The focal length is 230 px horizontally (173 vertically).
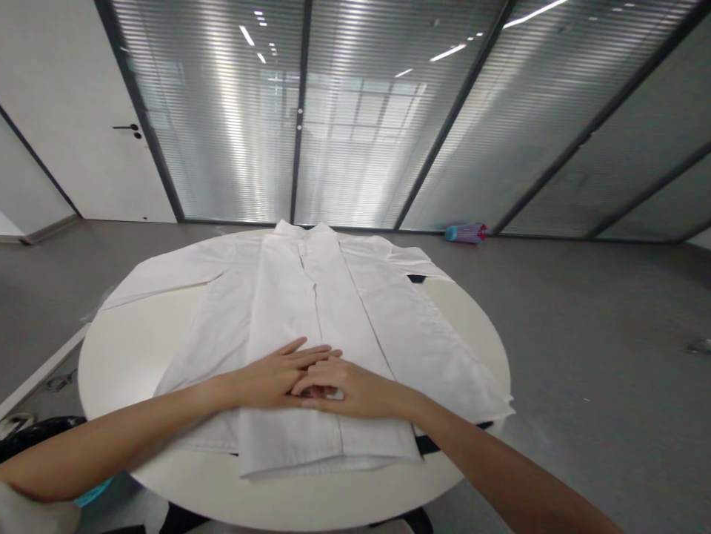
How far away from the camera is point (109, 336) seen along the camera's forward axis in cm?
32.2

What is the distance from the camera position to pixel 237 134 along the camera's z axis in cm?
305.4

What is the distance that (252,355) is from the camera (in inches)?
13.81

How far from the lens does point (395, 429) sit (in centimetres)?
31.3

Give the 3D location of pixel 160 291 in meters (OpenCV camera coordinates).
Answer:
(-0.419, 0.071, 0.427)

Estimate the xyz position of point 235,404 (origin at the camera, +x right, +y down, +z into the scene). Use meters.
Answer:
(-0.154, 0.236, 0.275)

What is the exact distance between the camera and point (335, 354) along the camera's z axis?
1.229 feet

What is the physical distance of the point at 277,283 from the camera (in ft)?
1.657

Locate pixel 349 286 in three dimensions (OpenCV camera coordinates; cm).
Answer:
(-1.8, 6.1, 55.1)

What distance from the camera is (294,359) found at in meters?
0.332

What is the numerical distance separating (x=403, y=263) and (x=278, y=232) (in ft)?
1.244

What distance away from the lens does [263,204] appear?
16.379 ft

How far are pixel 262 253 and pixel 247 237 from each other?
0.381 ft

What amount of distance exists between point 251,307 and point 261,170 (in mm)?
5393

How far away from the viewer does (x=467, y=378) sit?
42.4 cm

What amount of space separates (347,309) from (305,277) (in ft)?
0.458
